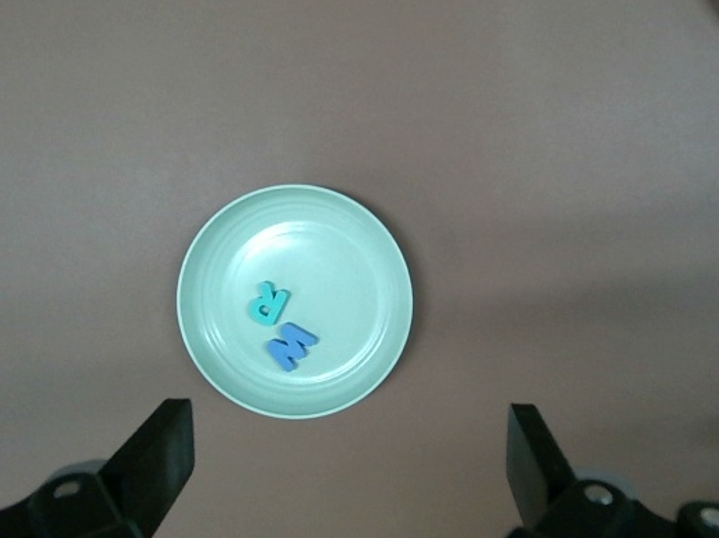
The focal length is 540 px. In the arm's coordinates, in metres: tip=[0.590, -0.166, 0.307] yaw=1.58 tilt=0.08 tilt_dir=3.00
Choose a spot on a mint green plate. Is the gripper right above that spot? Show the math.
Mint green plate: at (305, 239)
Going straight down, the gripper lands at: (370, 297)
Error right in the image ≈ -0.056 m
Error up in the image ≈ 0.052 m
Image right, in the arm's axes = (cos(yaw), sin(yaw)) = (cos(1.58), sin(1.58)) = (-0.009, 1.000)
Image up, in the arm's axes = (-sin(yaw), cos(yaw)) = (-1.000, -0.009)
Move = error right * image right + error up * image up = -0.056 * (-0.009, 1.000) + 0.052 * (-1.000, -0.009) = (-0.051, -0.056) m
New position = tip + move = (0.590, -0.166) + (-0.051, -0.056) = (0.539, -0.222) m
Distance to move = sqrt((-0.051)^2 + (-0.056)^2) = 0.076 m
Lined up (within 0.02 m)? 0.076 >= 0.02, so no
